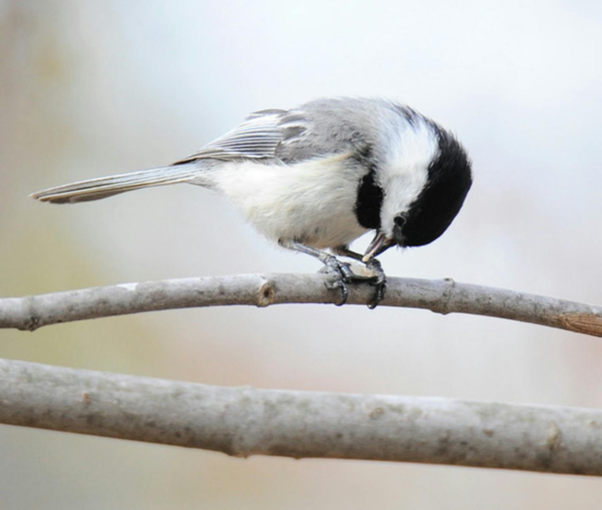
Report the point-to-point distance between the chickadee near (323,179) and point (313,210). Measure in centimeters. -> 0.9
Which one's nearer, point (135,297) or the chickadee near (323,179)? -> point (135,297)
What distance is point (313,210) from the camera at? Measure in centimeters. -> 30.9
